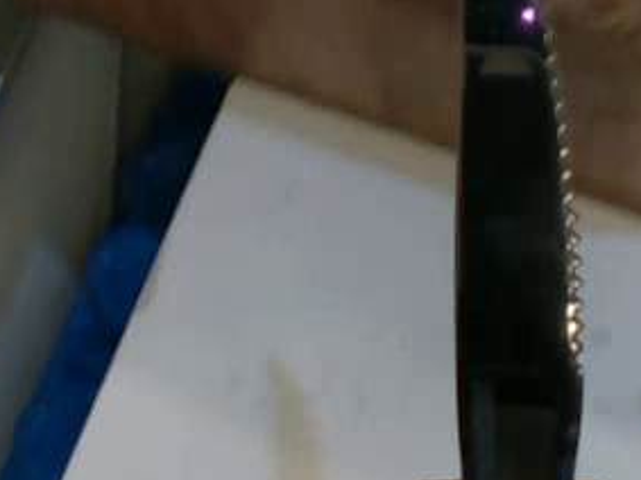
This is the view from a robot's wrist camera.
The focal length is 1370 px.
Q: Is point (177, 456) at a shallower depth than the serrated knife at pixel (515, 279)?
Options: No | Yes
A: No
Q: Give the depth of point (320, 114) relative to the camera.
Options: 51.8 cm | 31.2 cm | 86.1 cm
A: 51.8 cm
Q: For my depth test, please say which of point (390, 220) and point (517, 186) is the farther object.
Options: point (517, 186) | point (390, 220)
A: point (390, 220)
Q: What's the length of the vector from the serrated knife at pixel (515, 279) to point (483, 100)?
A: 2.1 cm
